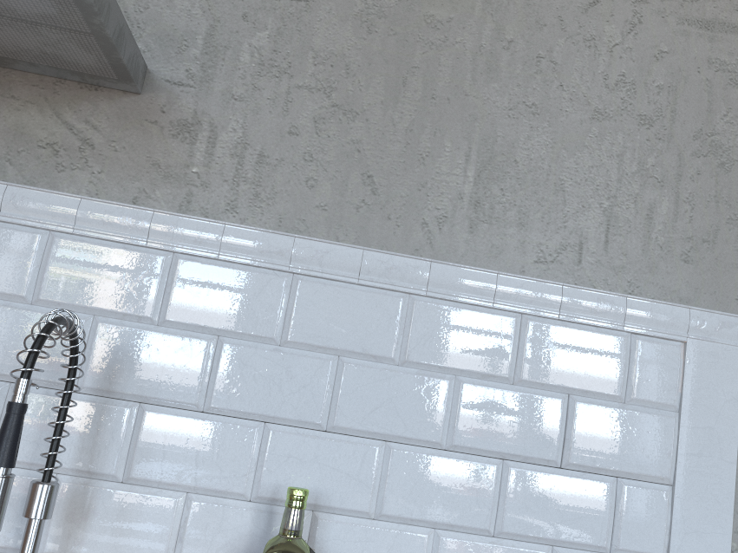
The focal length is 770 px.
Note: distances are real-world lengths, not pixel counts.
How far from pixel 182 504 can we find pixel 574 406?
0.63m

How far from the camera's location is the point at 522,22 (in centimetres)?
140

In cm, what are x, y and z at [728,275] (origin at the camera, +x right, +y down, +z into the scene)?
(64, 0, 134)

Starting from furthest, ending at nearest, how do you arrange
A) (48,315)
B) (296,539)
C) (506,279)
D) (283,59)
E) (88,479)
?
(283,59)
(506,279)
(88,479)
(296,539)
(48,315)

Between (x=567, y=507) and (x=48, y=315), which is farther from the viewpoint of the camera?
(x=567, y=507)

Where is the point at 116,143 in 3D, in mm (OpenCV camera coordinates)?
(-418, -221, 1300)

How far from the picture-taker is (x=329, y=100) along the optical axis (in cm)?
134

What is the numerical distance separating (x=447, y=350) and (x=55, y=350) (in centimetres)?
60

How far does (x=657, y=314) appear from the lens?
1272mm

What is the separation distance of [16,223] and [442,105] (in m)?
0.72

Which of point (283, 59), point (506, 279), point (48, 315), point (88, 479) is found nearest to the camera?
point (48, 315)

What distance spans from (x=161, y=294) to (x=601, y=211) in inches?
29.9

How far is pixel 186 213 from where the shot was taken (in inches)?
50.7

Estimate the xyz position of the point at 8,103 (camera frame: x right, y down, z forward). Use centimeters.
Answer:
(-59, -28, 130)

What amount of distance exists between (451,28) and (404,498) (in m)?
0.82

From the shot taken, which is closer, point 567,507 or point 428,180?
point 567,507

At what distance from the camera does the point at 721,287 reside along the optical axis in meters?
1.34

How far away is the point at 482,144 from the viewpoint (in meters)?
1.35

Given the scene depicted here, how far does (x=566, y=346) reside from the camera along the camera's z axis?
125 cm

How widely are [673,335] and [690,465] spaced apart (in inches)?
8.4

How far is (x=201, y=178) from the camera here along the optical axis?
51.2 inches

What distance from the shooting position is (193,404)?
1.20 meters
